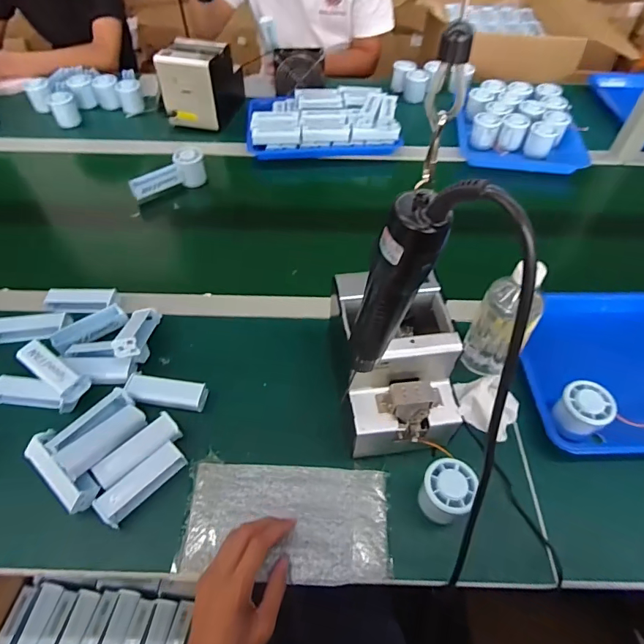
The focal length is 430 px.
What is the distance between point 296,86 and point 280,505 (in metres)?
0.961

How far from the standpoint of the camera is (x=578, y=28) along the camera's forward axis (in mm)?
1353

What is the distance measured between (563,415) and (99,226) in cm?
193.5

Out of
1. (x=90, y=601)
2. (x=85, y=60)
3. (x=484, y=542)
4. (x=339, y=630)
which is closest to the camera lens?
(x=484, y=542)

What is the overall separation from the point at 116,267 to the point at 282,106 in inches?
53.74

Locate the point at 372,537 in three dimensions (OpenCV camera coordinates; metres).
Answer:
(0.057, 0.242, 0.482)

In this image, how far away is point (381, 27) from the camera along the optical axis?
1.248 m

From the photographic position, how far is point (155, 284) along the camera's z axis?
2.206m

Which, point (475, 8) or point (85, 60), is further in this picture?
point (475, 8)

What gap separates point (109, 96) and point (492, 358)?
1.066 meters

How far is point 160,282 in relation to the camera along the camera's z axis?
7.264 feet

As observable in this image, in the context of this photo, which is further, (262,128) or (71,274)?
(71,274)

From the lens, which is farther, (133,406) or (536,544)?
(133,406)

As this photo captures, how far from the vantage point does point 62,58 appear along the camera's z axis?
1202mm

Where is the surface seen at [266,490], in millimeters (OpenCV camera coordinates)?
(-66, 201, 512)

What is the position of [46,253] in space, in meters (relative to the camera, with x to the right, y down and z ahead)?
(-1.195, -0.297, 1.866)

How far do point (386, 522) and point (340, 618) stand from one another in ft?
0.659

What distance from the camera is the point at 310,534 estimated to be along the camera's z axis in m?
0.478

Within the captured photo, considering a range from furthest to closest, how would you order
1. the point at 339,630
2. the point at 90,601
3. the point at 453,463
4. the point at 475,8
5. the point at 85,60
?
the point at 475,8
the point at 85,60
the point at 90,601
the point at 339,630
the point at 453,463

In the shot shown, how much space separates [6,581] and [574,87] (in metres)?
1.659

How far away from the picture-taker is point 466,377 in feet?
2.049

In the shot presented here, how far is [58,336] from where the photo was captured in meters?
0.627

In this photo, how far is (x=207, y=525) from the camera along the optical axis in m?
0.486
